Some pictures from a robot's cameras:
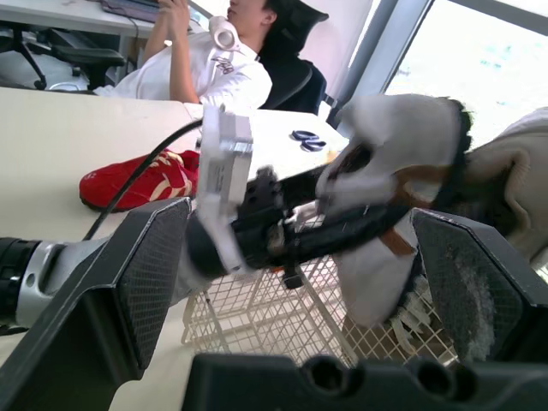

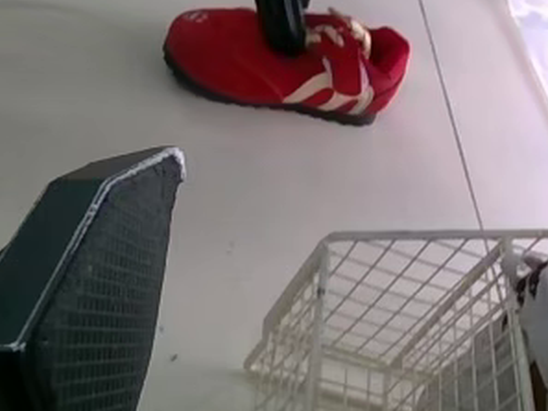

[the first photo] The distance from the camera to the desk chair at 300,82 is 91.9 cm.
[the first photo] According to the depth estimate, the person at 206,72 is 92.0 cm from the camera.
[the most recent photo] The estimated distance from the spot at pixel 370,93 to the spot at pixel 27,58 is 19.7 cm.
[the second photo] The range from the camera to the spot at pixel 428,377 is 33.1 cm.
